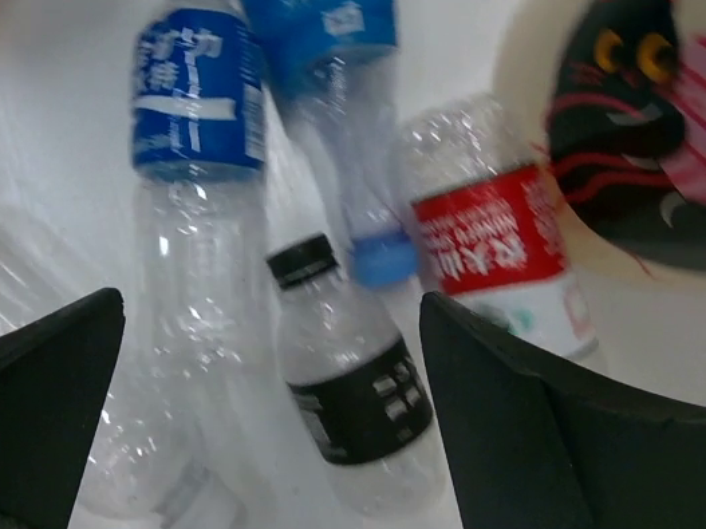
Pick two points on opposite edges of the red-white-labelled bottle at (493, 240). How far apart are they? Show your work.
Real span ≈ 5.9 cm
Edge pixels: (430, 263), (555, 219)
Span in pixels = sqrt((555 - 430)^2 + (263 - 219)^2) = 133 px
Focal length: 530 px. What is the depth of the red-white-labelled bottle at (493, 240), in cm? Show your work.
Distance = focal length * real span / span in pixels = 530 * 5.9 / 133 = 23.5 cm
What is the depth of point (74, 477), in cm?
11.8
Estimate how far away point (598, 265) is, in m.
0.292
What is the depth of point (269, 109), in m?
0.291
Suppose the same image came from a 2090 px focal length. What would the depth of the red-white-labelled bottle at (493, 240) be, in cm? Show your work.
Distance = focal length * real span / span in pixels = 2090 * 5.9 / 133 = 92.7 cm
